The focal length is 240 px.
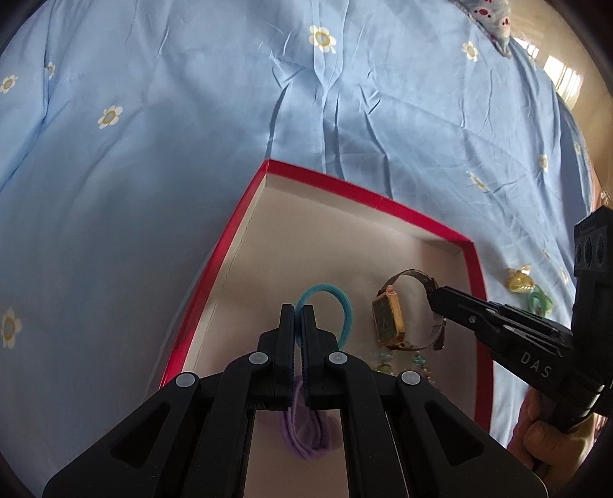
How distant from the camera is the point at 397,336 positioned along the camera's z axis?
12.7 centimetres

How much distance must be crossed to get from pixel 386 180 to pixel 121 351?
287mm

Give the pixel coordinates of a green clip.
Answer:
[538,301]

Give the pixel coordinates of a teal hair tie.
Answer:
[343, 301]

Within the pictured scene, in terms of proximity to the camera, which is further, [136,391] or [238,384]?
[136,391]

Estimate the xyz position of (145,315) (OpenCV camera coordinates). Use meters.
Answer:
(-0.096, 0.041, 0.126)

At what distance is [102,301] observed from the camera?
125mm

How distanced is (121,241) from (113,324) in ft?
0.23

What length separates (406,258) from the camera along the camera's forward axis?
18.3 centimetres

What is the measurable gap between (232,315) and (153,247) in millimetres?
84

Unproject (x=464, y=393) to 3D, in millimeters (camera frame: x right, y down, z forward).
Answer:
(132, 110, 125)

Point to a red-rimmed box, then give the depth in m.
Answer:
[226, 245], 0.133 m

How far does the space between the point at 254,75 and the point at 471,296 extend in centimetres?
34.1

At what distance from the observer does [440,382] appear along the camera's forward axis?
0.13 metres

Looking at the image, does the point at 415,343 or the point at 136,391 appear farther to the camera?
the point at 415,343

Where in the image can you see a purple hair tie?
[307,433]

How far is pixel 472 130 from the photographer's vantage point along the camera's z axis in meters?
0.30

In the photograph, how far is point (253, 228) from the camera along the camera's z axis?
16.5cm

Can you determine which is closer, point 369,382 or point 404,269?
point 369,382

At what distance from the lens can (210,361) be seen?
0.377 ft

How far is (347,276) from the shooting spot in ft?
0.53

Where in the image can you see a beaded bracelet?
(402, 360)
